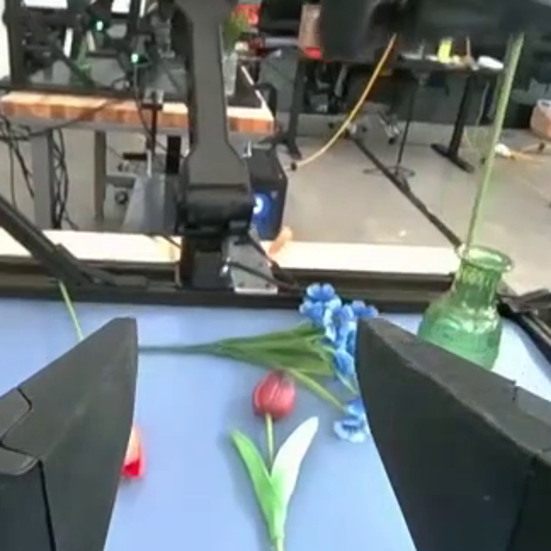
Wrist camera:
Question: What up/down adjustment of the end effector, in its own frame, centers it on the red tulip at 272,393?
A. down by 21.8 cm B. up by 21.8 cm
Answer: A. down by 21.8 cm

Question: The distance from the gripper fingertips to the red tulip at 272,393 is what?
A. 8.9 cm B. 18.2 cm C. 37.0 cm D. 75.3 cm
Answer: C. 37.0 cm

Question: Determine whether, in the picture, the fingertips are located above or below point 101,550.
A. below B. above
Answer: B. above

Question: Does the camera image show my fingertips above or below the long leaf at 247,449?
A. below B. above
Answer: B. above

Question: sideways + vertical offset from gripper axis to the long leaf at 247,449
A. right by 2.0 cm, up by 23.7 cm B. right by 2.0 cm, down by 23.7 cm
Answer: B. right by 2.0 cm, down by 23.7 cm

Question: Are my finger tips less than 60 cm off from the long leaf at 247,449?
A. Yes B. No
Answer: A. Yes

